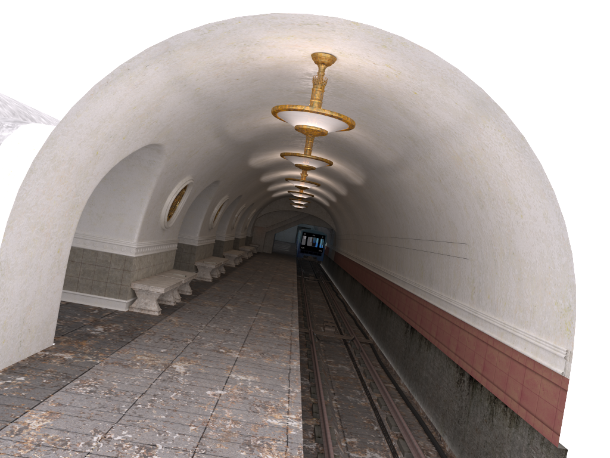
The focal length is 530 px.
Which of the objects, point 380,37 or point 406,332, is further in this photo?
point 406,332

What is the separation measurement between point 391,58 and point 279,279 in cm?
1431

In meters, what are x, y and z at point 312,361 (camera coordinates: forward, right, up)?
(11.92, 0.17, -2.98)

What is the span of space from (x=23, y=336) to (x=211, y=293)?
24.7ft

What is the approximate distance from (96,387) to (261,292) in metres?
9.70

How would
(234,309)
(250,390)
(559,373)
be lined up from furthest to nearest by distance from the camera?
(234,309)
(250,390)
(559,373)

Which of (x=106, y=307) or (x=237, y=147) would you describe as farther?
(x=237, y=147)

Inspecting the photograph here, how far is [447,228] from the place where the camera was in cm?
908

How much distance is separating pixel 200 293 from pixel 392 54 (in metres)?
8.75

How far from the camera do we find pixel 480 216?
7.34 metres

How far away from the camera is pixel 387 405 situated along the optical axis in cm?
956

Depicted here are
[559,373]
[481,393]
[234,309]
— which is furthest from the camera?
[234,309]

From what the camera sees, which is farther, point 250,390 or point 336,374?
point 336,374

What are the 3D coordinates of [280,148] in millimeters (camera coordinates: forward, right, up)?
(13409, -612, 2049)

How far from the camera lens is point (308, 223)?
36.4 meters

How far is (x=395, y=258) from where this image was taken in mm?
14332

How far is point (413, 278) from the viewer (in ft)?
39.4

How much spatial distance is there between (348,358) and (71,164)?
31.9 feet

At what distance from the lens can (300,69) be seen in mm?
6840

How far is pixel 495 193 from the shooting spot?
6.52 meters

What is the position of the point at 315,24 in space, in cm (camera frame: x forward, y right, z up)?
(530, 10, 205)

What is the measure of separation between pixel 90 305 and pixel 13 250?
14.1ft

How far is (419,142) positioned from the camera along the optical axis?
789 cm
